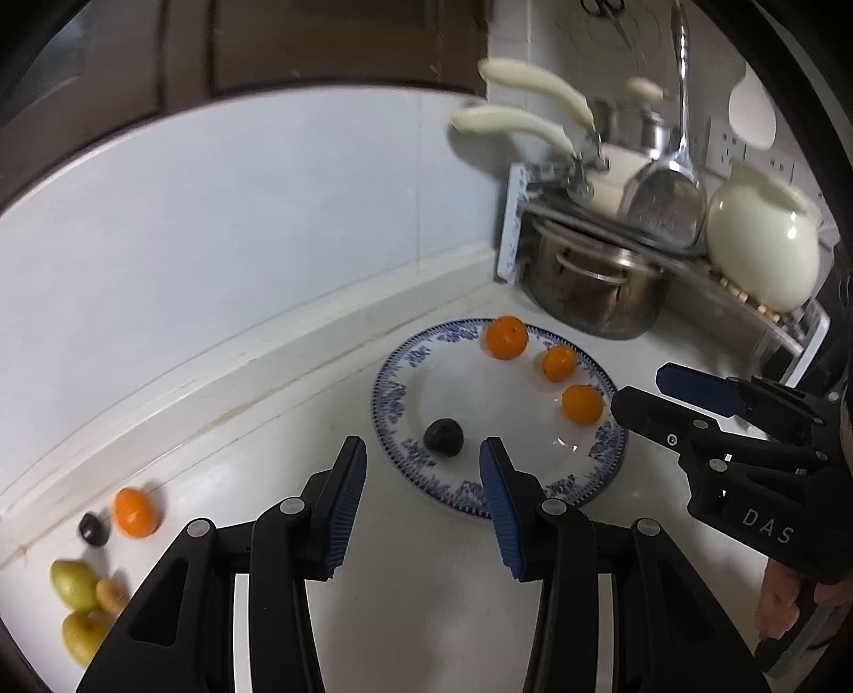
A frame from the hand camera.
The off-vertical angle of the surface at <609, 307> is 5 degrees.
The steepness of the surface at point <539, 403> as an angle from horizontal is 2 degrees.
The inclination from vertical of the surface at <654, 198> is 0 degrees.
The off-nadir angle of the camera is 51 degrees.
